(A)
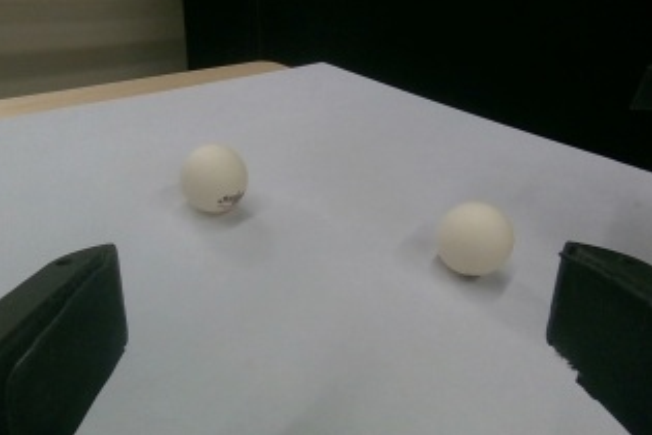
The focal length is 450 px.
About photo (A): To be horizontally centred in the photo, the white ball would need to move right.
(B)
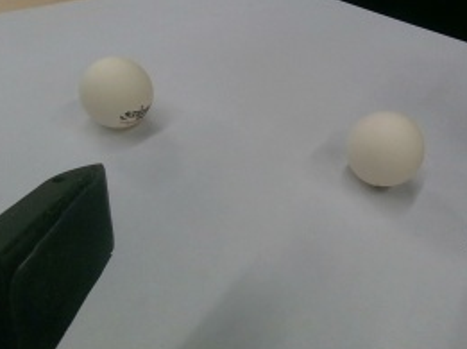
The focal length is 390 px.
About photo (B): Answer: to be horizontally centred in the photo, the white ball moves right.
